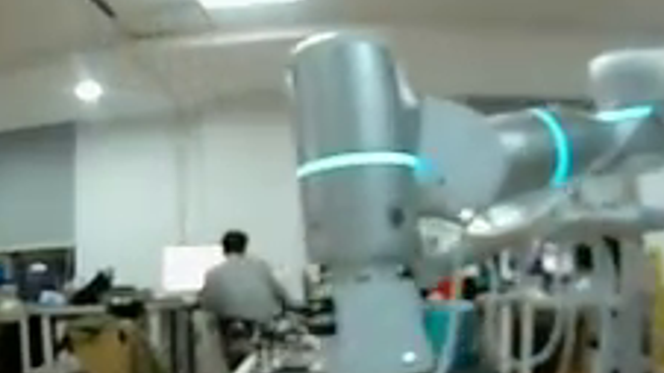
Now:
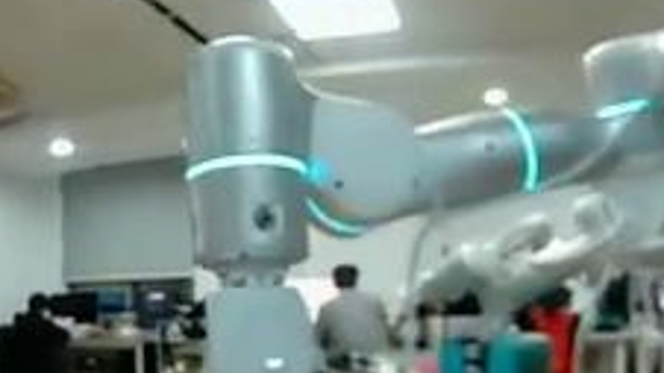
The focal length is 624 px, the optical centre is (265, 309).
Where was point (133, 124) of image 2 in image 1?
[20, 92]
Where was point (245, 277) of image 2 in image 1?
[370, 273]
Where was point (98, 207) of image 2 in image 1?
out of view
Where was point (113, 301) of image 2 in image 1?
out of view
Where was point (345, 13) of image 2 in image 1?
out of view
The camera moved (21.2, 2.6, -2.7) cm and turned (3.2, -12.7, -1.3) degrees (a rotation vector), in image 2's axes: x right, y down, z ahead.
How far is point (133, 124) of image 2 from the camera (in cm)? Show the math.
Match in image 1: (20, 92)
Lens distortion: too large to triangulate
Estimated depth ≈ 485.2 cm
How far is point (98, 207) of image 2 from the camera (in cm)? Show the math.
Match in image 1: out of view, so can't triangulate
Estimated depth ≈ 584.8 cm
